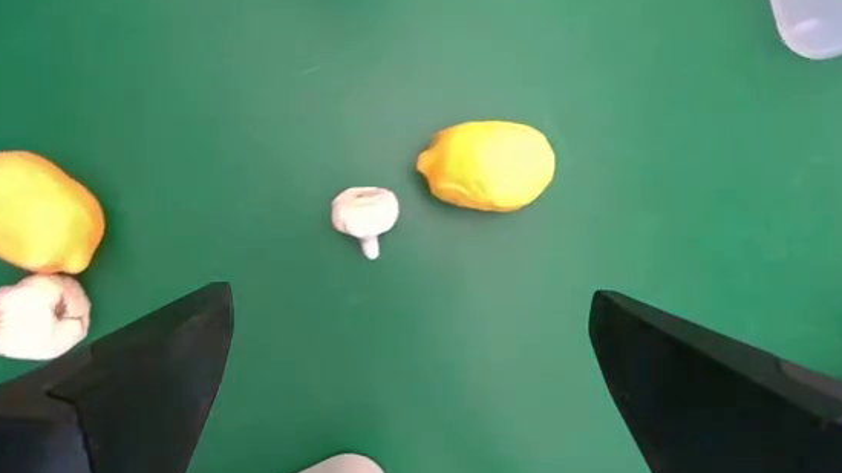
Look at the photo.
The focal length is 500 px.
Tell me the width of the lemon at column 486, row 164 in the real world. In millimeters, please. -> 45 mm
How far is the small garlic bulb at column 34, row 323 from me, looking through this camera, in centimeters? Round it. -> 25 cm
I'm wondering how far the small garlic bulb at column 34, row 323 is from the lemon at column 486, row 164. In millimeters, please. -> 239 mm
